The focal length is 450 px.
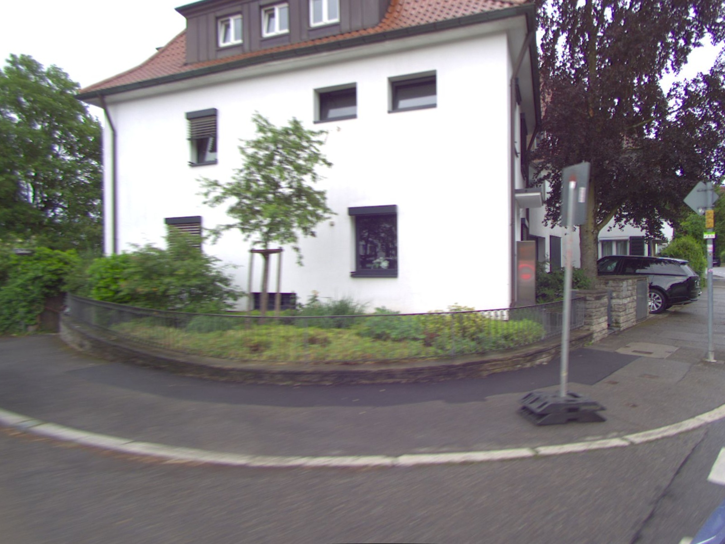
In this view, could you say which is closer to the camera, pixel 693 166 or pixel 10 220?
pixel 693 166

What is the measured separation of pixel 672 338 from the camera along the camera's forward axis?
9.28 meters

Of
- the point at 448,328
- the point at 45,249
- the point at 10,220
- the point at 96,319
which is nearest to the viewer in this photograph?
the point at 448,328

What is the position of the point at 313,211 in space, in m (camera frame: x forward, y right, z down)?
(8.55, -0.92, -1.11)

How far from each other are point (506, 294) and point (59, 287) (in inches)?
603

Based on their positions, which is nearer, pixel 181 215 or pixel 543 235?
pixel 181 215

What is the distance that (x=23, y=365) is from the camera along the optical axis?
8.38 meters

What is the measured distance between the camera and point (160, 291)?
9.65m

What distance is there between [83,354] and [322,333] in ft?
17.5

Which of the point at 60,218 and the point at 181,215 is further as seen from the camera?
the point at 60,218

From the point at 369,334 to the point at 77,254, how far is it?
15477mm

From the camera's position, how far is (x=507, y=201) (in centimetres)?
937

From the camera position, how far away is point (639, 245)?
20.0 m

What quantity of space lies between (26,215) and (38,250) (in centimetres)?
488

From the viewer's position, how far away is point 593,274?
14.1m

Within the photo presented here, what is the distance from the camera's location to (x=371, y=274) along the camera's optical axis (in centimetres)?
1061

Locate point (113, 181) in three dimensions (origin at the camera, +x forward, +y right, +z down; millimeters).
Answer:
(13764, -7379, -2611)

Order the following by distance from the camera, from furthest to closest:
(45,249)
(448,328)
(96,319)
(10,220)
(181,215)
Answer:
(10,220) → (45,249) → (181,215) → (96,319) → (448,328)

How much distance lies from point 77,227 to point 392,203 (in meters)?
16.9

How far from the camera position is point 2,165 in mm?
20011

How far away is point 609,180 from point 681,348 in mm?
6647

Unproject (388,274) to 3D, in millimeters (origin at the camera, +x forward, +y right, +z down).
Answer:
(10422, 617, 56)

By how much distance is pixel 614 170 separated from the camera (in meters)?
12.5
